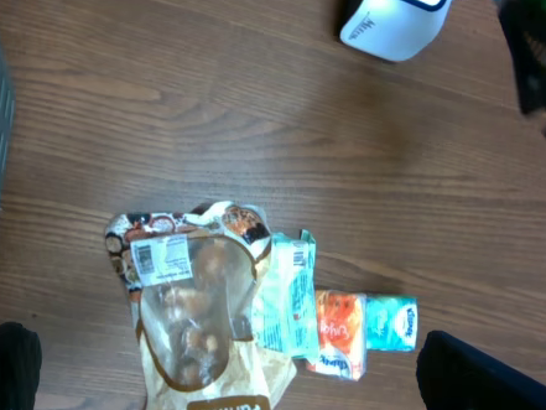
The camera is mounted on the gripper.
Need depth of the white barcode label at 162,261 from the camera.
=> About 33.7 centimeters from the camera.
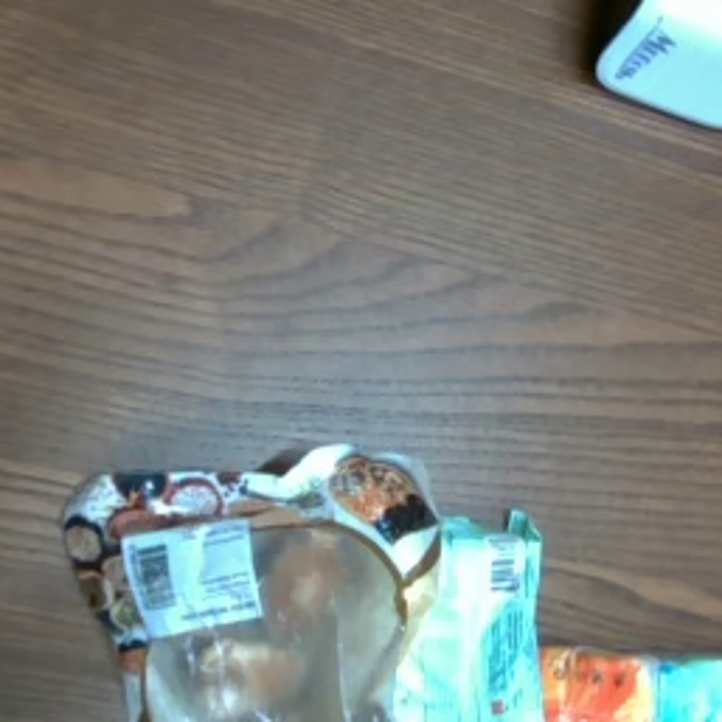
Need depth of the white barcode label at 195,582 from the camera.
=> About 33.6 centimeters from the camera.
